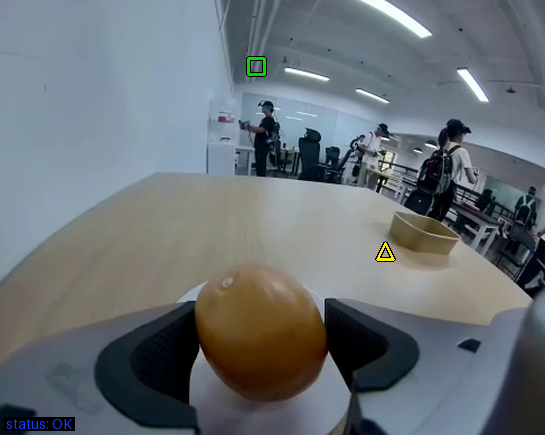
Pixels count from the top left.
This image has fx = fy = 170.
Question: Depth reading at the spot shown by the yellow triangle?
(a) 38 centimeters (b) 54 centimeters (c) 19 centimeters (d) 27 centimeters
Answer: d

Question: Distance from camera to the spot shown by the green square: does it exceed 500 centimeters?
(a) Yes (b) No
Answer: b

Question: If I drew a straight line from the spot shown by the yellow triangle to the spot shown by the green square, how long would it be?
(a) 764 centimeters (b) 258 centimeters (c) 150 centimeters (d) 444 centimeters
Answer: d

